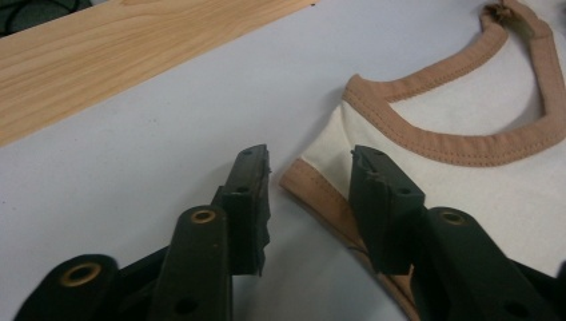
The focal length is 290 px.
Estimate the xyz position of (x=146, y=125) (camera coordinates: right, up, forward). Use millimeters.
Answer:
(-58, 15, 122)

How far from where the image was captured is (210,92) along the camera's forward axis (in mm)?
130

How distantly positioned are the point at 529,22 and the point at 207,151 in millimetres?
173

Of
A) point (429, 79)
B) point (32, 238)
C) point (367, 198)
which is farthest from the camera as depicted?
point (429, 79)

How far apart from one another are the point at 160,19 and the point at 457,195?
190mm

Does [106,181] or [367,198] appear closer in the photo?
[367,198]

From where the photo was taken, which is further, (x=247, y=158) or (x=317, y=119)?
(x=317, y=119)

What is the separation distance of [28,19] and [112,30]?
4.073 ft

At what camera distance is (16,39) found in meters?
0.169

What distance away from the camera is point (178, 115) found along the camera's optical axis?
12.4 cm

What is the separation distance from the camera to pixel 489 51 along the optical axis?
144 millimetres

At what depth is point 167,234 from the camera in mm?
101

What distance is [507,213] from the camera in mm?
107

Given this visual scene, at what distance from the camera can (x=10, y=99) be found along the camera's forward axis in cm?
14.9

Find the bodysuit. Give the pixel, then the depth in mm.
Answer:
(467, 186), 111 mm

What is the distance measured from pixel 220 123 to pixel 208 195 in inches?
1.28

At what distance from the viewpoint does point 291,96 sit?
130mm

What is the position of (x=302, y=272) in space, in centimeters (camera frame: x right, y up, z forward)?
(0.6, -3.7, 9.7)
